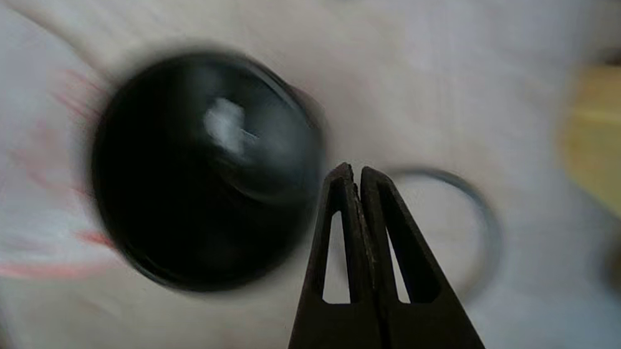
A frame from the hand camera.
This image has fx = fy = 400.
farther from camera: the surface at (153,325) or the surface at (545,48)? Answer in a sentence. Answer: The farther one is the surface at (153,325).
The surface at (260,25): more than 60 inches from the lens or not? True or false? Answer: false
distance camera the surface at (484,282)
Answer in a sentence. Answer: That's 24.9 inches.
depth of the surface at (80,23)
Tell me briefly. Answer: Close to 26.8 inches.
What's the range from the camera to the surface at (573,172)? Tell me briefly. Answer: 21.5 inches, roughly.
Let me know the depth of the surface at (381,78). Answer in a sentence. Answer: That's 23.4 inches.
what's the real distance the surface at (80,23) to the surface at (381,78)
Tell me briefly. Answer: Approximately 19.9 inches.
